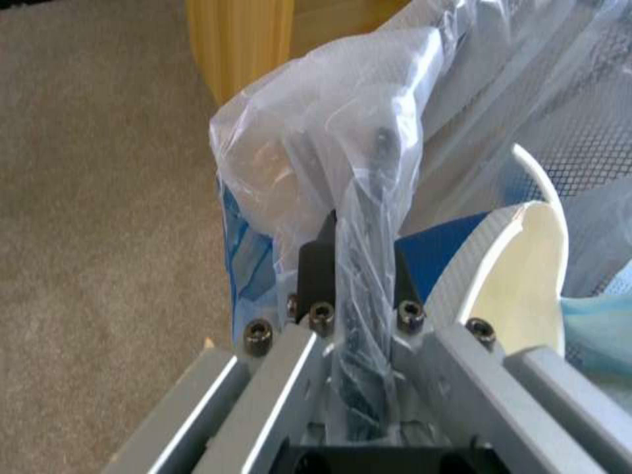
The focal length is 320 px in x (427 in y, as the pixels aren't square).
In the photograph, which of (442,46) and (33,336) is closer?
(442,46)

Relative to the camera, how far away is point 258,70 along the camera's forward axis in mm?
497

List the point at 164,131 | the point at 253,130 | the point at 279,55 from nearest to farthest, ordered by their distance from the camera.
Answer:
the point at 253,130 → the point at 279,55 → the point at 164,131

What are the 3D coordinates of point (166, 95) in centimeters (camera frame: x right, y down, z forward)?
(-32.8, -23.9, 70.4)

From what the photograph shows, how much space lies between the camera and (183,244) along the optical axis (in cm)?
56.5

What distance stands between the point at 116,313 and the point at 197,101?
386 mm

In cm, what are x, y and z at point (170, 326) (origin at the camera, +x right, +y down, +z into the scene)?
(-22.7, 10.4, 50.4)

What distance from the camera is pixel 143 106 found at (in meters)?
0.68

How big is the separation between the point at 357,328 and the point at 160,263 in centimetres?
52.3

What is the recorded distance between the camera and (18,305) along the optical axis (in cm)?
47.7

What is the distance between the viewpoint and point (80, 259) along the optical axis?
521mm

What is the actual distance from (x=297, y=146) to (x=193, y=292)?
448 millimetres

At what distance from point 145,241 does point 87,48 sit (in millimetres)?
428

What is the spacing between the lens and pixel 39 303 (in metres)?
0.48

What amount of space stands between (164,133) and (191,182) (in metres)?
0.11

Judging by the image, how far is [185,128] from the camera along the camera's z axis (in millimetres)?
675

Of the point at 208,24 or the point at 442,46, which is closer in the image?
the point at 442,46

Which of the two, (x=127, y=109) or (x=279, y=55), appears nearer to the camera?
(x=279, y=55)

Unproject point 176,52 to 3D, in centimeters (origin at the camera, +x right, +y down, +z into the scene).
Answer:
(-33.3, -33.6, 76.5)

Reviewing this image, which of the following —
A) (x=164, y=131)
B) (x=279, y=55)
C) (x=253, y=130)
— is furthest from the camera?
(x=164, y=131)

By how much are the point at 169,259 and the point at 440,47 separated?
0.51 metres

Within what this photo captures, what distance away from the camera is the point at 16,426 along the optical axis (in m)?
0.42

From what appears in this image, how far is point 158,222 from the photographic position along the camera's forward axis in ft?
1.88
